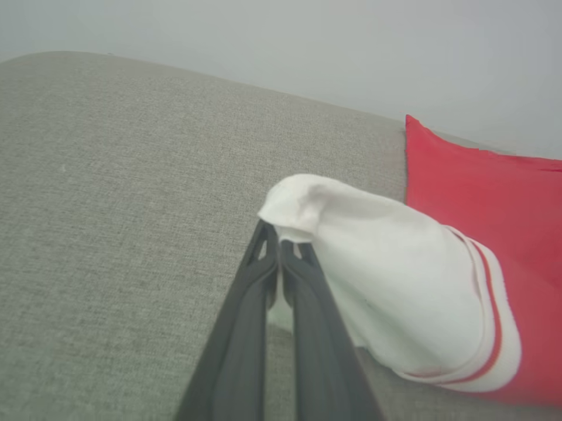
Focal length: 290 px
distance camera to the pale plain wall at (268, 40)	499 mm
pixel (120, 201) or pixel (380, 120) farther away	Pixel (380, 120)
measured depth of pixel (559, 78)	498 mm
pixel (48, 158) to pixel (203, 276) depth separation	41 mm
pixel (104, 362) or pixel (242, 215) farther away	Pixel (242, 215)
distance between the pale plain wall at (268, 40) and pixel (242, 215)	430 mm
